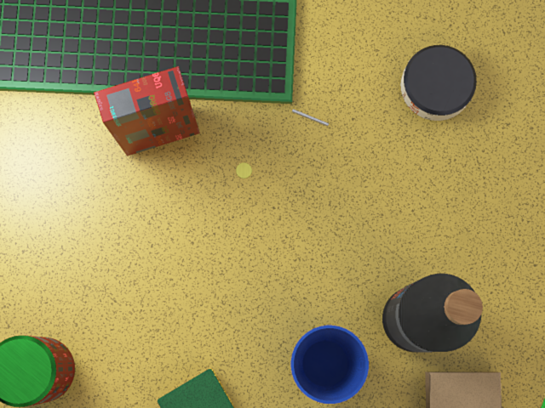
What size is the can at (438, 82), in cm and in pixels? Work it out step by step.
Physical span ≈ 8.9 cm
Edge pixels: (421, 117), (455, 48)
Span in pixels = √((455 - 421)² + (117 - 48)²) = 77 px
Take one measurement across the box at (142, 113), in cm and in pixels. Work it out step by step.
Physical span ≈ 9.0 cm
Edge pixels: (105, 125), (189, 99)
Span in pixels = √((189 - 105)² + (125 - 99)²) = 88 px
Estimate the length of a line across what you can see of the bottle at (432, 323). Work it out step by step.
Physical span ≈ 7.3 cm
Edge pixels: (431, 275), (433, 351)
Span in pixels = √((433 - 431)² + (351 - 275)²) = 76 px
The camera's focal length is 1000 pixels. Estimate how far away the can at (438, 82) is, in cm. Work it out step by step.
Distance = focal length × physical span / span in pixels = 1000 × 8.9 / 77 = 115.6 cm
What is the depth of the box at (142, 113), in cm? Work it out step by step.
Distance = focal length × physical span / span in pixels = 1000 × 9.0 / 88 = 102.3 cm
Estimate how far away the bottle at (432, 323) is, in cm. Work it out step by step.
Distance = focal length × physical span / span in pixels = 1000 × 7.3 / 76 = 96.1 cm
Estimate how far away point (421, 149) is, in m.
1.181
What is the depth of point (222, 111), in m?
1.188
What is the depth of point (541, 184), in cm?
117.5
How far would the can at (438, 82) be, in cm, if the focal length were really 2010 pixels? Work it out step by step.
Distance = focal length × physical span / span in pixels = 2010 × 8.9 / 77 = 232.3 cm
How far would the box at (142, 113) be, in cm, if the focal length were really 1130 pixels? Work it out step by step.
Distance = focal length × physical span / span in pixels = 1130 × 9.0 / 88 = 115.6 cm
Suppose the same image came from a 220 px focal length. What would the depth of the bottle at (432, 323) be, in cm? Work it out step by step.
Distance = focal length × physical span / span in pixels = 220 × 7.3 / 76 = 21.1 cm
